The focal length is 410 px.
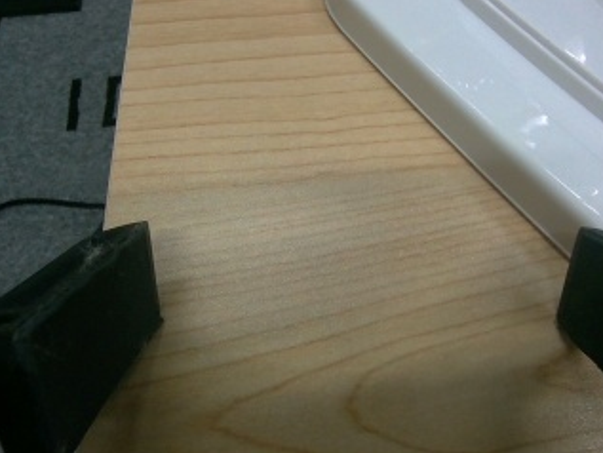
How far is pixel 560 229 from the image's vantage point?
0.102m

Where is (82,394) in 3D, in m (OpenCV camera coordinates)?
(-0.033, 0.026, 0.064)

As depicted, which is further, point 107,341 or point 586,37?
point 586,37

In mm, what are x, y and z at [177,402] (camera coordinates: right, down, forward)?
(-27, 39, 93)

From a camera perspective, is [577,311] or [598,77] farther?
[598,77]

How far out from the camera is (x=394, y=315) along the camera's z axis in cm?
9.8

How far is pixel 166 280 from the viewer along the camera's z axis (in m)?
0.104

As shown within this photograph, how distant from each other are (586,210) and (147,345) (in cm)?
11.0

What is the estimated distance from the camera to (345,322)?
9.8cm

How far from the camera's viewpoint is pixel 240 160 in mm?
118

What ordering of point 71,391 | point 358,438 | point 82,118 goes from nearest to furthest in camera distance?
point 71,391 < point 358,438 < point 82,118

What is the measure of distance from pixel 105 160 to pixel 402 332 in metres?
0.883

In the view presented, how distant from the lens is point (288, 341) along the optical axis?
0.318 feet

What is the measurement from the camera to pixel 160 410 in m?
0.092

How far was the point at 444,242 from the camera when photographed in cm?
10.5

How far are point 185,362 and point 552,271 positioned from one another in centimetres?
9.2

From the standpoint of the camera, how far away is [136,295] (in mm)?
77

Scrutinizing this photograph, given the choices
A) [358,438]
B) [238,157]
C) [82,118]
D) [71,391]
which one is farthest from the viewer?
[82,118]

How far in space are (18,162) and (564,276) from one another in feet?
3.311

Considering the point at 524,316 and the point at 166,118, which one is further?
the point at 166,118

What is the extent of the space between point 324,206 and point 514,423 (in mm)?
67

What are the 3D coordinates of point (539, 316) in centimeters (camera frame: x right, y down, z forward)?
(5.7, 2.2, 9.6)
